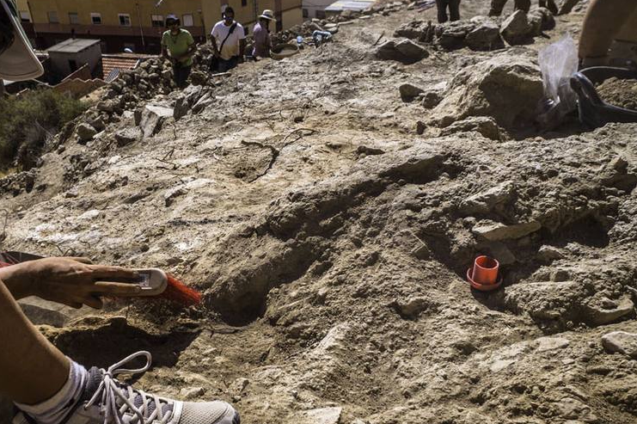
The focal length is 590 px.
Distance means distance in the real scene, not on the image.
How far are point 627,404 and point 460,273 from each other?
74cm

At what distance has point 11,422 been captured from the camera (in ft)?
6.55

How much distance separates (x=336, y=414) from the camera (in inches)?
73.4

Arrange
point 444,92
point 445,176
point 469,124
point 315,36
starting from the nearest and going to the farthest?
point 445,176 → point 469,124 → point 444,92 → point 315,36

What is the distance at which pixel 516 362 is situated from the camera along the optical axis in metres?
1.91

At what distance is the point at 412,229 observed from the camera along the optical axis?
2419mm

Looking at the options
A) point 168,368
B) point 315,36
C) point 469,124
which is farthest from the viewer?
point 315,36

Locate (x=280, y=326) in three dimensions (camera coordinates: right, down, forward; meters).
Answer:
(-0.16, 0.45, 2.32)

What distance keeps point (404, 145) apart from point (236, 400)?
73.4 inches

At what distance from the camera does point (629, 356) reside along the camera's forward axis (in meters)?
1.82

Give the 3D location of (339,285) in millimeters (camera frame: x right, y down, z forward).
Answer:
(70, 287, 2339)

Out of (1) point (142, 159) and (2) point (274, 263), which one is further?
(1) point (142, 159)

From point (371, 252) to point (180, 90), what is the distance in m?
6.17

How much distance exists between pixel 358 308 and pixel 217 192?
1.58 metres

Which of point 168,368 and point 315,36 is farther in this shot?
point 315,36

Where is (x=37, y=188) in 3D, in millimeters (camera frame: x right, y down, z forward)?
(-2779, -229, 5467)

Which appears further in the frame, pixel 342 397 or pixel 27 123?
pixel 27 123

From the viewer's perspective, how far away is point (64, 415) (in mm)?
1596

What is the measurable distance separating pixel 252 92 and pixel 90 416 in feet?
13.9

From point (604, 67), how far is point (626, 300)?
6.74 ft

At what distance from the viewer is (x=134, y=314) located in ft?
7.77

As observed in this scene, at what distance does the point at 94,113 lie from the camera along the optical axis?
7.24m

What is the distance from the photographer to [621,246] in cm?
225
